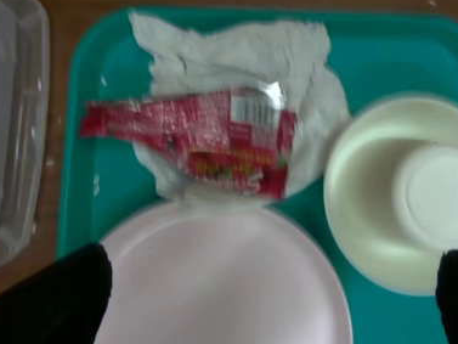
**Question:** Distance of the red wrapper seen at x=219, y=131 from the gripper fingertips?
**Answer:** 16.3 cm.

**Question:** How far forward of the tool tip is the white napkin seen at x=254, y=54, along the tool axis?
**Answer:** 19.0 cm.

**Question:** How far sideways must you move the gripper to be aligned with the white napkin?
**Answer:** 1.4 cm left.

